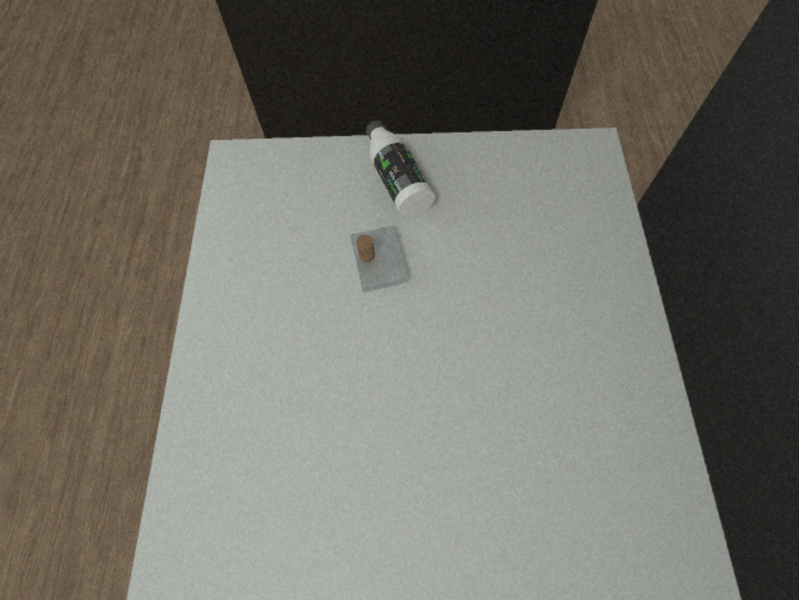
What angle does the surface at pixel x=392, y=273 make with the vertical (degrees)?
89 deg
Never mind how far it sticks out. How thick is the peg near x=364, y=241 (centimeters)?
2.3 cm
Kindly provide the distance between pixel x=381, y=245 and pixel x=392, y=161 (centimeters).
12.4 cm
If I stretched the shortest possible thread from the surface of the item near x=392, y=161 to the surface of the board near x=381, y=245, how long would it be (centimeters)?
1.9 cm
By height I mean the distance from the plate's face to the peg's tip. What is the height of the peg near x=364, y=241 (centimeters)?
3.7 cm
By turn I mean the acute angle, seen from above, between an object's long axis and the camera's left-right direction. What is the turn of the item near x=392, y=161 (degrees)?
66 deg
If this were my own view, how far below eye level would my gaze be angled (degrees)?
64 deg
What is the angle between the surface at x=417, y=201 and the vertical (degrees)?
0 deg
